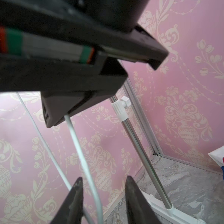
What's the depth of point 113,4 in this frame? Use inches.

1.7

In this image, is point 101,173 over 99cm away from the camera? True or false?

false

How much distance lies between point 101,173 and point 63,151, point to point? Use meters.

0.205

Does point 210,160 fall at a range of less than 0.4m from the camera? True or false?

false

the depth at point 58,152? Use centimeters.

48.1

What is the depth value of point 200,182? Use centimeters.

48.8

